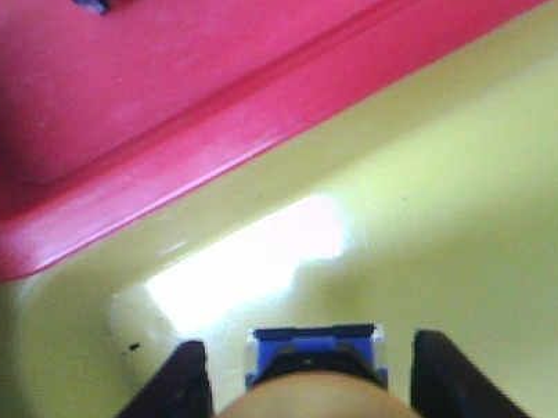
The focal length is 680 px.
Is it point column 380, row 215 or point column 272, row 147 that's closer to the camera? Point column 272, row 147 is nearer the lens.
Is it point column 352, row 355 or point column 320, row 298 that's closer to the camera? Point column 352, row 355 is nearer the lens.
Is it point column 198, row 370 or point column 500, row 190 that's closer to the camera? Point column 198, row 370 is nearer the lens.
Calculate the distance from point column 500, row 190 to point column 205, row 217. Looks like 7.8cm.
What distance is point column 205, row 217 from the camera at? Estimated at 17.7cm.
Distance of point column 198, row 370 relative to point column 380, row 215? My estimate is 9.4cm.
